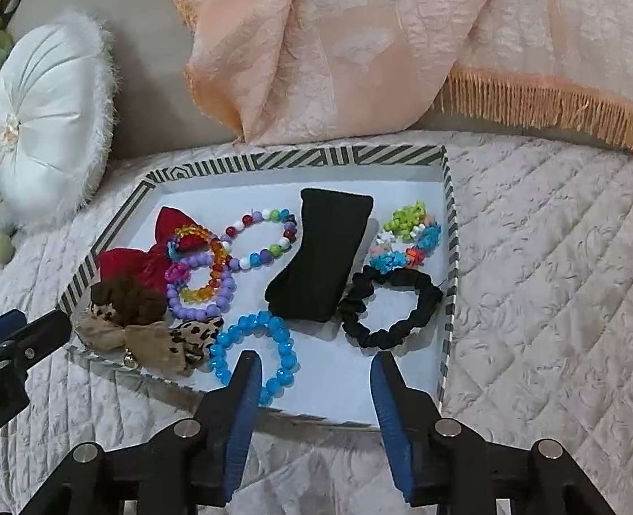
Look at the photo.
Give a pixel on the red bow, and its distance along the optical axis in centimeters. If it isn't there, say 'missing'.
(138,262), 28.0 centimetres
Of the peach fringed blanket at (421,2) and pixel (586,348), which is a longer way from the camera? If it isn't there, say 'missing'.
The peach fringed blanket at (421,2)
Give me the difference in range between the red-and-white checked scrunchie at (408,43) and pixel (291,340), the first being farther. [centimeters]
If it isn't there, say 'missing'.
missing
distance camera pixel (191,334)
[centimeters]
23.8 centimetres
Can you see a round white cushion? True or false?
True
